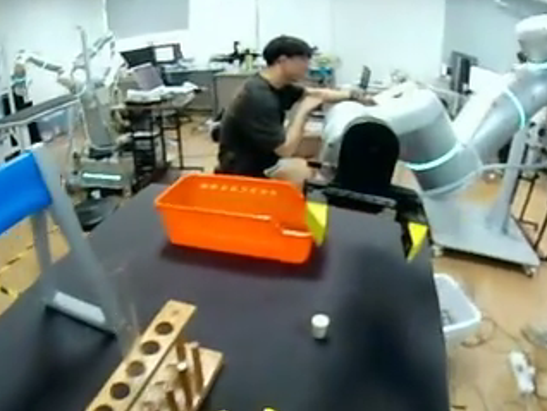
Prompt: How far is the surface at (516,251) from me, looking through this camera?
Response: 1.98 metres.

Prompt: Tell me how far into the scene the surface at (406,396) sits, measured from the camera.
Response: 0.38 metres.

Prompt: Can you tell how far the surface at (215,368) is from the camera?
Response: 0.40 metres.

Prompt: What is the distance between the camera and the surface at (95,98)?
Response: 2.67 metres.

Prompt: Compared with the surface at (341,11), is the surface at (355,360) farther from the camera? (Y/N)
Response: N.

